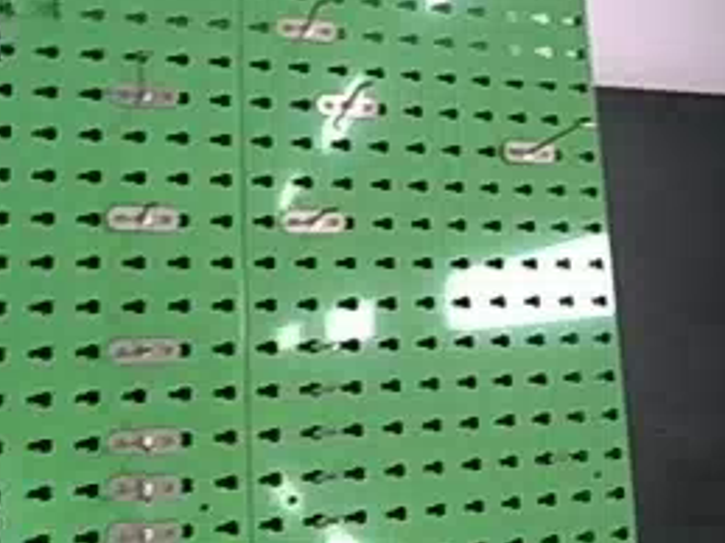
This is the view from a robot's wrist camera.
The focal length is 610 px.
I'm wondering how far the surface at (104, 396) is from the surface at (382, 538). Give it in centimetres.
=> 35.8
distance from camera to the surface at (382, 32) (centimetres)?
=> 80.4
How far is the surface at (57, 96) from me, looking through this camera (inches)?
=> 26.1
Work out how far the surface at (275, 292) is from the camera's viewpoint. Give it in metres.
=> 0.706
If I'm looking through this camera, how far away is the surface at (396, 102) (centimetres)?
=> 79.3
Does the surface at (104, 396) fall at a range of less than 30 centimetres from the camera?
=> no
